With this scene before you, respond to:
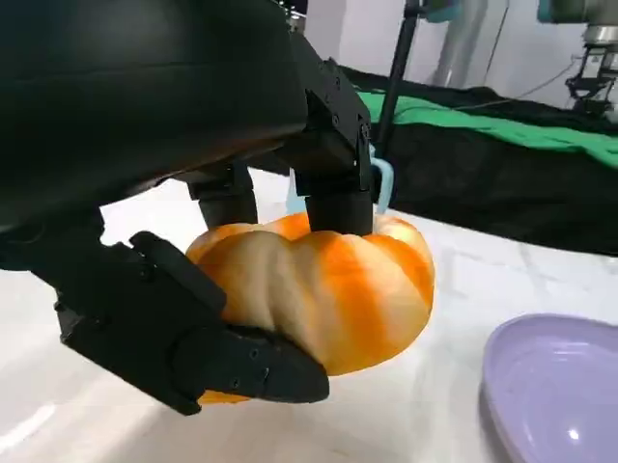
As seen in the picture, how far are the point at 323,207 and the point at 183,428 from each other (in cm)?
12.8

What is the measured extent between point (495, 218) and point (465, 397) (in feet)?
1.810

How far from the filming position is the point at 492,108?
3.056ft

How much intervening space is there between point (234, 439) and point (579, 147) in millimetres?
693

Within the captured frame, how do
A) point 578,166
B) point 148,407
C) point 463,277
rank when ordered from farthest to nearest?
point 578,166
point 463,277
point 148,407

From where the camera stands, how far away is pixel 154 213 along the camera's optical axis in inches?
15.54

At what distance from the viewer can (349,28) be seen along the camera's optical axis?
66.73 inches

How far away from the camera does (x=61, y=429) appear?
16.9 cm

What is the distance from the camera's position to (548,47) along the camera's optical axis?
175.9 centimetres

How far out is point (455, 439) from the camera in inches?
7.67

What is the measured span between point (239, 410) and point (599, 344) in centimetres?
24.6

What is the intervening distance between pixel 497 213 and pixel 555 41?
1558 mm

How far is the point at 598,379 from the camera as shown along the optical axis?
0.242 m

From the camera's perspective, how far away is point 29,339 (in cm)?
21.4

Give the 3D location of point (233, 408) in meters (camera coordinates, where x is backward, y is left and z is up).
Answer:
(-0.193, 0.041, -0.090)

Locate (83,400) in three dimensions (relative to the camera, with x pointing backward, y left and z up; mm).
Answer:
(-184, 113, -82)

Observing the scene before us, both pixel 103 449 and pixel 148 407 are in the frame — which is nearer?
pixel 103 449

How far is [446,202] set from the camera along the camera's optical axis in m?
0.728

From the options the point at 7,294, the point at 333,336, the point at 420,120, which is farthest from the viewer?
the point at 420,120

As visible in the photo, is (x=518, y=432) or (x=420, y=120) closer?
(x=518, y=432)

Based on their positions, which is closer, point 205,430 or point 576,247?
point 205,430

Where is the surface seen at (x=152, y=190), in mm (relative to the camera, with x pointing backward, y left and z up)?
(-452, 193, 51)

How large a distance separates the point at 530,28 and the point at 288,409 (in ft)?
7.110
